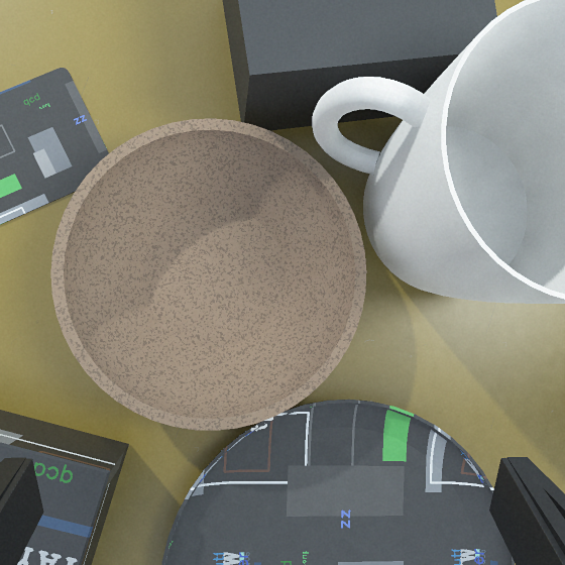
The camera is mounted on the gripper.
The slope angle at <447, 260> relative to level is 89 deg.
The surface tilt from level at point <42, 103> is 0 deg.
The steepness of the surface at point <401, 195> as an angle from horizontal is 89 deg.
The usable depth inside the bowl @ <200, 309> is 2.8cm.
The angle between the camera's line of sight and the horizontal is 83 deg.
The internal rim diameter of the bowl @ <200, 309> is 11.5cm.
